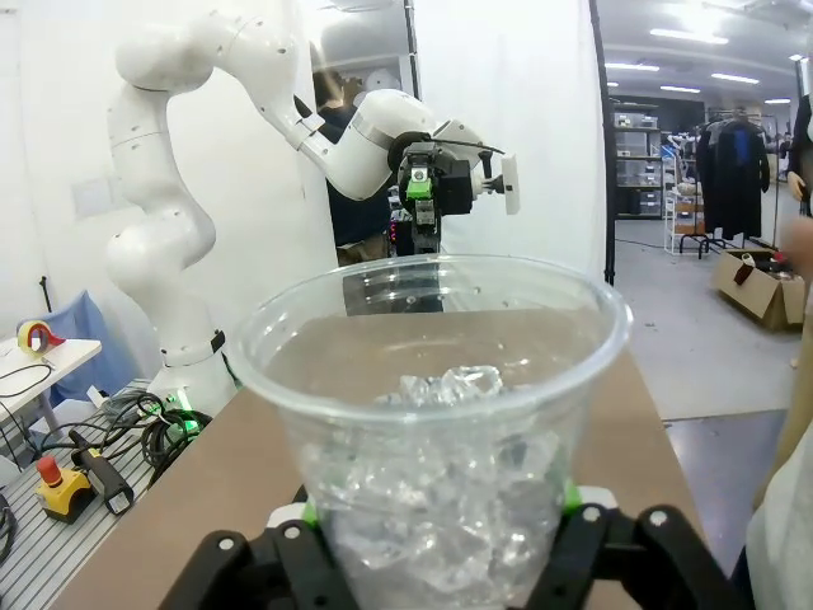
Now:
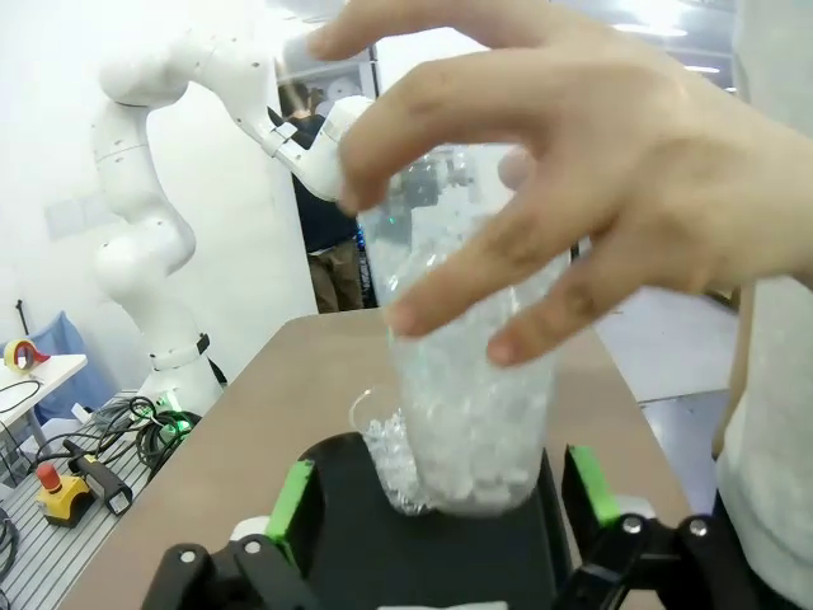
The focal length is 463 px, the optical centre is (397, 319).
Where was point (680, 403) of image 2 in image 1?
[705, 424]
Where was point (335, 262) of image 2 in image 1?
[365, 257]
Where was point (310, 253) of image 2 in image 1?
[339, 247]
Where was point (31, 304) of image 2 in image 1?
[54, 281]
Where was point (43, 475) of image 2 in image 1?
[43, 468]
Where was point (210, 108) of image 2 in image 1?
[243, 94]
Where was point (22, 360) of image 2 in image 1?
[36, 342]
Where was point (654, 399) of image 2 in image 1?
[680, 418]
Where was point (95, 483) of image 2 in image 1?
[97, 480]
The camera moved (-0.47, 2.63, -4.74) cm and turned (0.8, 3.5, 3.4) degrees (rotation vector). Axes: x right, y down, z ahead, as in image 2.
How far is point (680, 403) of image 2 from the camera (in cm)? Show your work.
Match in image 1: (705, 424)
Lens distortion: too large to triangulate
Depth ≈ 181.7 cm
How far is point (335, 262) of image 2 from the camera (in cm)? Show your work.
Match in image 1: (365, 257)
Lens distortion: small
Without the rotation = (365, 257) rotated by (-0.8, -3.5, -3.4) degrees = (333, 266)
Shift in y = 266 − 262 = 4 px, too small to triangulate
Depth ≈ 223.1 cm
